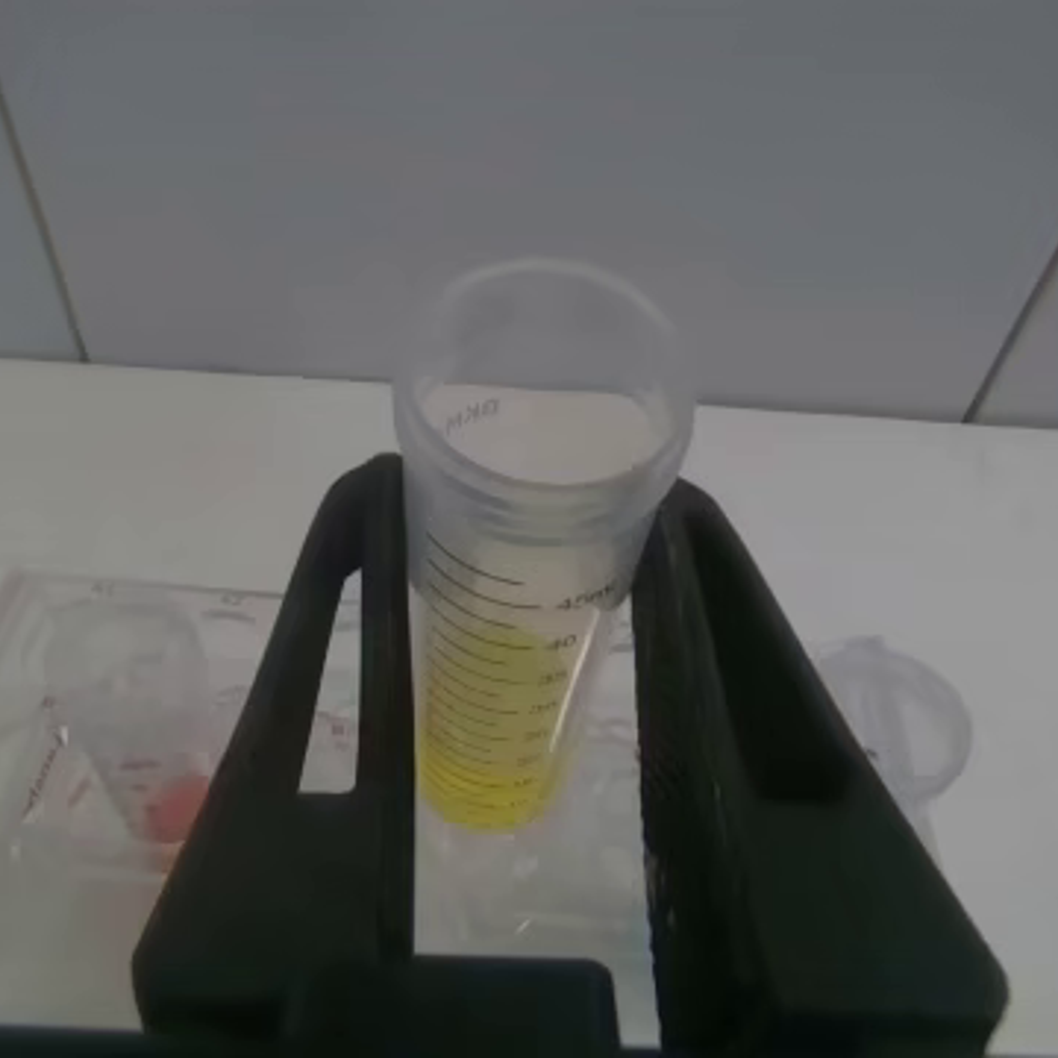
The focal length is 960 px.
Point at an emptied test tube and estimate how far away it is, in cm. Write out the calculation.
Pixel: (545, 380)
Opposite edges: (406, 500), (631, 586)
Apparent span = sqrt((631 - 406)^2 + (586 - 500)^2) = 241 px
Physical span: about 2.9 cm
Depth = focal length * physical span / apparent span = 960 * 2.9 / 241 = 11.6 cm
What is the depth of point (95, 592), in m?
0.347
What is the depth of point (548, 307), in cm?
11.3
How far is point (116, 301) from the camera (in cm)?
41.4
